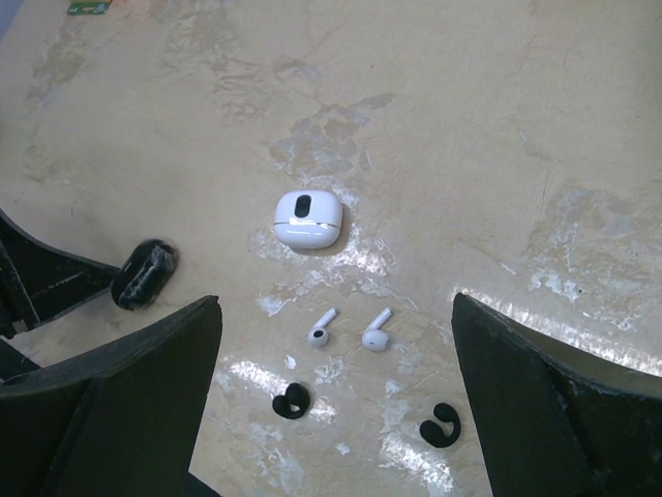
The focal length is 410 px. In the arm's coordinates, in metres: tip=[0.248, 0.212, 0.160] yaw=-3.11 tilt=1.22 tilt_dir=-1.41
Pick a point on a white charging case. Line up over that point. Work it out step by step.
White charging case: at (308, 214)
Spot straight below the gripper: (407, 345)
Error right in the image ≈ -0.063 m
Error up in the image ≈ 0.094 m
Image right, in the arm's axes = (cos(yaw), sin(yaw)) = (cos(-3.11), sin(-3.11)) = (-1.000, -0.032)
Image up, in the arm's axes = (-sin(yaw), cos(yaw)) = (0.032, -1.000)
Move = error right × image right + error up × image up = -0.063 × (-1.000, -0.032) + 0.094 × (0.032, -1.000) = (0.066, -0.092) m
Target = tip + move = (0.248, 0.212) + (0.066, -0.092) = (0.314, 0.120) m
Length of the move = √(0.066² + (-0.092)²) = 0.113 m
Lined up before the move (within 0.02 m)? 0.113 ≥ 0.02, so no
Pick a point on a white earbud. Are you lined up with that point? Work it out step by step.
White earbud: at (375, 341)
Spot straight below the gripper: (407, 345)
Error right in the image ≈ -0.019 m
Error up in the image ≈ 0.003 m
Image right, in the arm's axes = (cos(yaw), sin(yaw)) = (cos(-3.11), sin(-3.11)) = (-1.000, -0.032)
Image up, in the arm's axes = (-sin(yaw), cos(yaw)) = (0.032, -1.000)
Move = error right × image right + error up × image up = -0.019 × (-1.000, -0.032) + 0.003 × (0.032, -1.000) = (0.019, -0.002) m
Target = tip + move = (0.248, 0.212) + (0.019, -0.002) = (0.267, 0.210) m
Length of the move = √(0.019² + (-0.002)²) = 0.019 m
Lined up (within 0.02 m)? 0.019 < 0.02, so yes
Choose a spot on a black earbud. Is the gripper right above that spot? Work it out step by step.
Black earbud: at (432, 434)
Spot straight below the gripper: (407, 345)
Error right in the image ≈ 0.014 m
Error up in the image ≈ -0.056 m
Image right, in the arm's axes = (cos(yaw), sin(yaw)) = (cos(-3.11), sin(-3.11)) = (-1.000, -0.032)
Image up, in the arm's axes = (-sin(yaw), cos(yaw)) = (0.032, -1.000)
Move = error right × image right + error up × image up = 0.014 × (-1.000, -0.032) + (-0.056) × (0.032, -1.000) = (-0.016, 0.056) m
Target = tip + move = (0.248, 0.212) + (-0.016, 0.056) = (0.232, 0.268) m
Length of the move = √((-0.016)² + 0.056²) = 0.058 m
Lined up (within 0.02 m)? 0.058 ≥ 0.02, so no
